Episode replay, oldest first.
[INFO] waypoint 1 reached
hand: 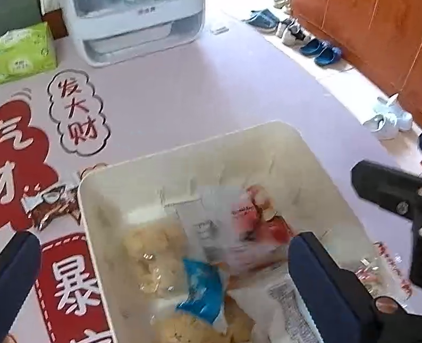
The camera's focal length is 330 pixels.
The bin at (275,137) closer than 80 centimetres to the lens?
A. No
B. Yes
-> B. Yes
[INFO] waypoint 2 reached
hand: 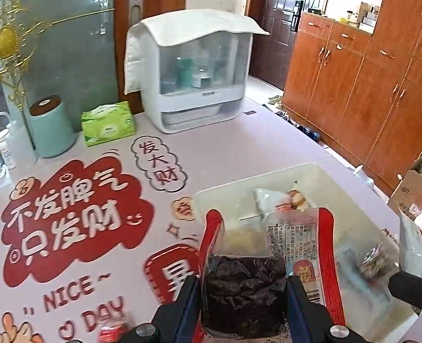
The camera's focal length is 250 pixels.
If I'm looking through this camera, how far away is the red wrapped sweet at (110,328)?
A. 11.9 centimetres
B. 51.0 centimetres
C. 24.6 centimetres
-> C. 24.6 centimetres
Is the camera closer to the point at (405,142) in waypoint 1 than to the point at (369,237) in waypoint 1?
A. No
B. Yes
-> A. No
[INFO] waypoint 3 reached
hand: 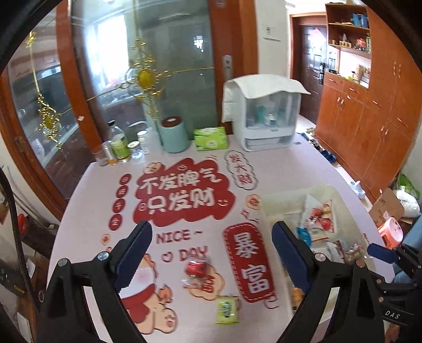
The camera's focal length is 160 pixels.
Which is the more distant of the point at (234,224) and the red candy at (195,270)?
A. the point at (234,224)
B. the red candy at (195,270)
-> A. the point at (234,224)
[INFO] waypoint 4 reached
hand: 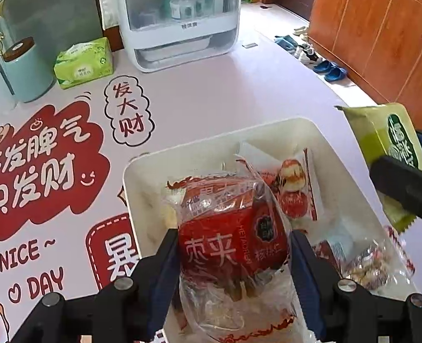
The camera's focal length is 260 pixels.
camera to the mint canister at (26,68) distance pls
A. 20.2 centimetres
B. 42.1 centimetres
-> B. 42.1 centimetres
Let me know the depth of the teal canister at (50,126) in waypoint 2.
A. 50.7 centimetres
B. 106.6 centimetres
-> A. 50.7 centimetres
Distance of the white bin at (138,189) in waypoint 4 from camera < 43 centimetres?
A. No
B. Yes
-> B. Yes
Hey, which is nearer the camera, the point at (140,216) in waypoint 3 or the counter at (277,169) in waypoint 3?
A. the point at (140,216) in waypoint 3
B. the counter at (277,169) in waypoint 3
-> A. the point at (140,216) in waypoint 3
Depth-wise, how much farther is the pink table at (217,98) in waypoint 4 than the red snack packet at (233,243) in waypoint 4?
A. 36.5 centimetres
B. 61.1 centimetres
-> A. 36.5 centimetres
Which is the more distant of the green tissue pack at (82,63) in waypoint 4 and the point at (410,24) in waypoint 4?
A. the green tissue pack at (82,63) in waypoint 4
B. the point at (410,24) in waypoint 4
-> B. the point at (410,24) in waypoint 4
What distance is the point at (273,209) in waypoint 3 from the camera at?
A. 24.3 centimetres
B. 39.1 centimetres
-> B. 39.1 centimetres
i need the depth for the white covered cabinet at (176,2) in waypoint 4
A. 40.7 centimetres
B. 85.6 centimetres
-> A. 40.7 centimetres
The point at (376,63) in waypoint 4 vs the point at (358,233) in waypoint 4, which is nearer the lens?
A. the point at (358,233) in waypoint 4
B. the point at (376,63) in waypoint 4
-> A. the point at (358,233) in waypoint 4
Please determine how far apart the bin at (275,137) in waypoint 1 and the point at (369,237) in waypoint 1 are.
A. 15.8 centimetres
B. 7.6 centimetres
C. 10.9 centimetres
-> A. 15.8 centimetres
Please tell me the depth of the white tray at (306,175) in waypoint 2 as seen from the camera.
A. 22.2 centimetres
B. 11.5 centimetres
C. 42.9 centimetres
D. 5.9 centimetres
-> C. 42.9 centimetres
